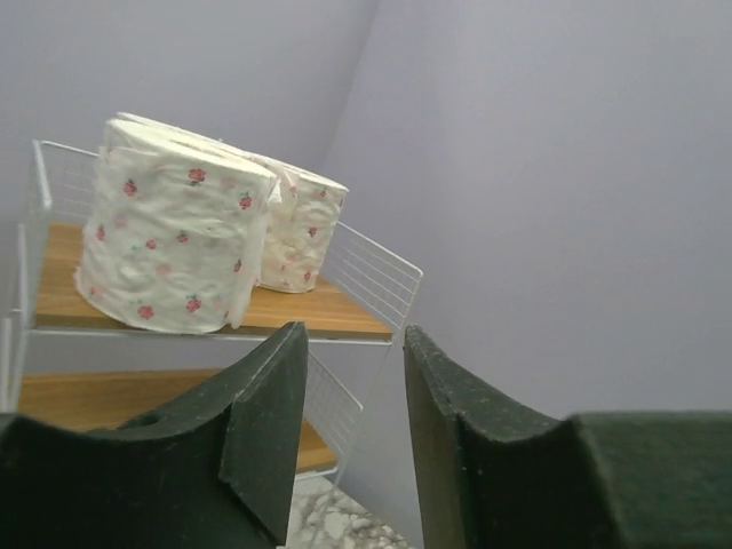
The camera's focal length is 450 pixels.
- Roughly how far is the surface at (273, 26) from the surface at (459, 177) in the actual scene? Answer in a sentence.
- The surface at (273, 26) and the surface at (459, 177) sit about 351 millimeters from each other.
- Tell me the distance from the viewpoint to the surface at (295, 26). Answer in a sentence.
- The surface at (295, 26) lies at roughly 672 millimeters from the camera.
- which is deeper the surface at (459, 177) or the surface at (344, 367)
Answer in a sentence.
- Comparing the surface at (459, 177) with the surface at (344, 367), the object at greater depth is the surface at (344, 367).
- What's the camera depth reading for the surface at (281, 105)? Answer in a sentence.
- The surface at (281, 105) lies at roughly 712 millimeters from the camera.
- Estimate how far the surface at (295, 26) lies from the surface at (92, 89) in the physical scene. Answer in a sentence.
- The surface at (92, 89) and the surface at (295, 26) are 302 millimeters apart.
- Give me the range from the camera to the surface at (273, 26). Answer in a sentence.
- The image puts the surface at (273, 26) at a depth of 651 millimeters.
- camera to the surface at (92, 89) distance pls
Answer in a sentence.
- The surface at (92, 89) sits 542 millimeters from the camera.
